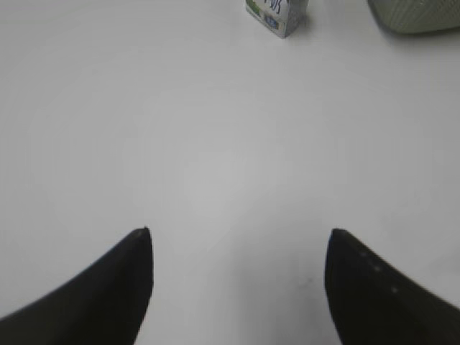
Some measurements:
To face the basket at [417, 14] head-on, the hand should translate 0.188 metres to the right and 0.086 metres up.
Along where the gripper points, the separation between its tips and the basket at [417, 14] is 0.298 metres.
